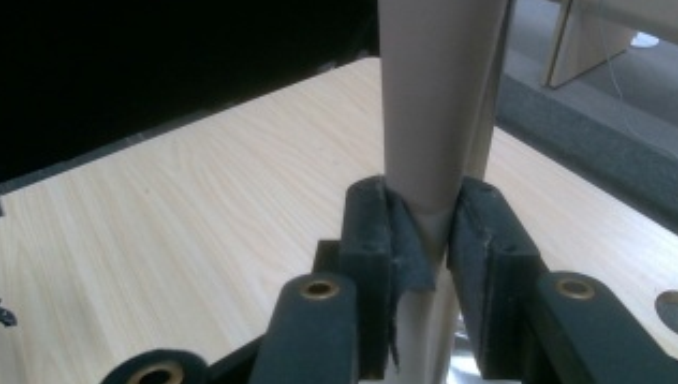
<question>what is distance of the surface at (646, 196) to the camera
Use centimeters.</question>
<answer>The depth of the surface at (646, 196) is 138.3 cm.</answer>
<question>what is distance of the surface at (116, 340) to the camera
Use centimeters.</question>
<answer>The depth of the surface at (116, 340) is 40.0 cm.</answer>
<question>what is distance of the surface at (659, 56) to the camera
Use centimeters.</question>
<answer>The depth of the surface at (659, 56) is 194.3 cm.</answer>
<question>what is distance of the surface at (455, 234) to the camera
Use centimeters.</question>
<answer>The depth of the surface at (455, 234) is 9.3 cm.</answer>
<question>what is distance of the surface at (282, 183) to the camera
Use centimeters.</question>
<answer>The depth of the surface at (282, 183) is 52.1 cm.</answer>
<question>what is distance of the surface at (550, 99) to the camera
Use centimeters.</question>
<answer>The depth of the surface at (550, 99) is 175.4 cm.</answer>
